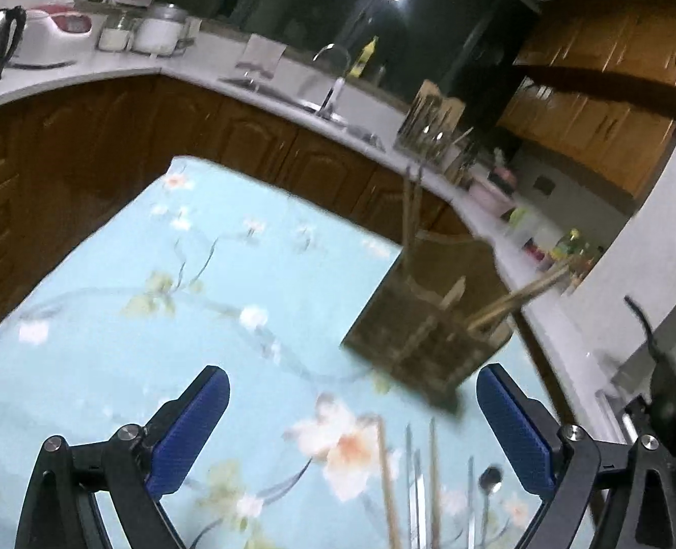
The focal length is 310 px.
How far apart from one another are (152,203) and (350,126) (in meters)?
1.404

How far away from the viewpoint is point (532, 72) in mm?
1282

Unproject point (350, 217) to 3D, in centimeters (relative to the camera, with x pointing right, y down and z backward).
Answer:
(5.6, -25.6, -139.0)

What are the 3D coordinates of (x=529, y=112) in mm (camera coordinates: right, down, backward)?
(1043, -900, -1328)

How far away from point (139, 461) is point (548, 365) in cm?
72.8

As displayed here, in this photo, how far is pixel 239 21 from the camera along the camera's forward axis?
55.27 inches

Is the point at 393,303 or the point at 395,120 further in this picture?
the point at 395,120

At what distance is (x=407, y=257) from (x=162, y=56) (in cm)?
177.2

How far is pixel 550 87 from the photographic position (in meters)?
1.189

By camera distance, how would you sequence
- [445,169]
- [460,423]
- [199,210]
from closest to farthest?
[460,423], [199,210], [445,169]

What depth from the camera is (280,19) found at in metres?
1.411

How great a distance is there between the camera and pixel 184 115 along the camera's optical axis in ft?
3.665

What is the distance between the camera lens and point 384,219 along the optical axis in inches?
54.61

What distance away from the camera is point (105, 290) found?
254 millimetres

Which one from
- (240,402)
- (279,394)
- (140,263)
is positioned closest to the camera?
(240,402)

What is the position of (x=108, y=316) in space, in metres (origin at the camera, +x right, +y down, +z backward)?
(-0.217, 0.038, -0.237)

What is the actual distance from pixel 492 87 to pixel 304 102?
1.200 metres

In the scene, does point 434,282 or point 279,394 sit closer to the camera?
point 279,394

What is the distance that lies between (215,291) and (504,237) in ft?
4.095

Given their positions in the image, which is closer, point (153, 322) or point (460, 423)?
point (153, 322)

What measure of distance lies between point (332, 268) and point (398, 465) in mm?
305

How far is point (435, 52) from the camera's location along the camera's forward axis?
1.500 metres

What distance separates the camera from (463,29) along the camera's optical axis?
1.403m
